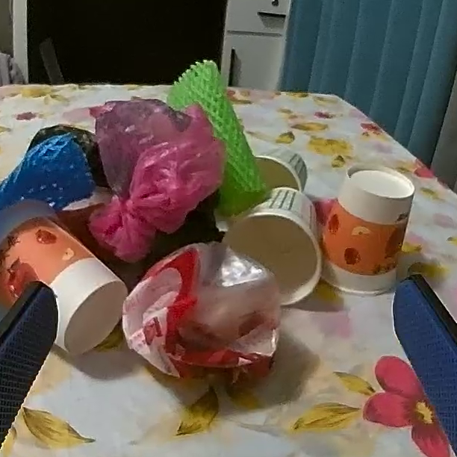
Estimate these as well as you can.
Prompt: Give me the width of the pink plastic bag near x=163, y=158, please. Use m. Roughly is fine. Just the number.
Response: 0.06

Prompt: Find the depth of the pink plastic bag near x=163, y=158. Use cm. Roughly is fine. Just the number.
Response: 24

